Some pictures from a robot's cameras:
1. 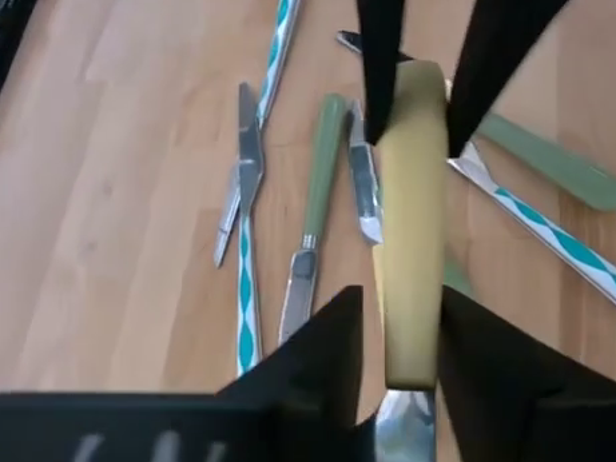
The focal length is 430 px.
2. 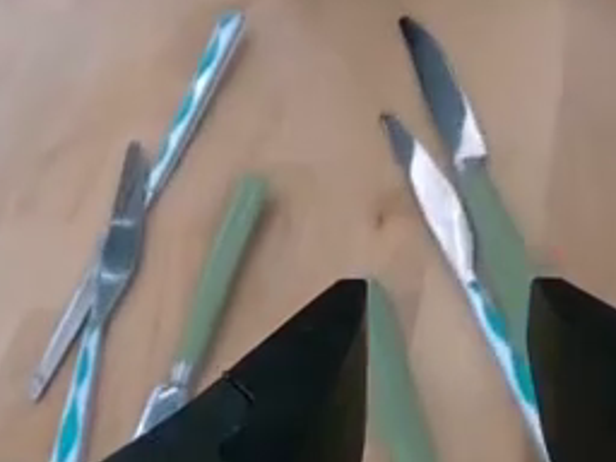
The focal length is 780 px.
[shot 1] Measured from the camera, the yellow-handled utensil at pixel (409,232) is 9 centimetres away.
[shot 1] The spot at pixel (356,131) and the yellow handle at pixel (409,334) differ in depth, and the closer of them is the yellow handle at pixel (409,334).
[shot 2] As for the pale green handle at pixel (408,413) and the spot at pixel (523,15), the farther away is the spot at pixel (523,15).
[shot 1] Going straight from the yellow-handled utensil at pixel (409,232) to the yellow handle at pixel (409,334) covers 2 centimetres.
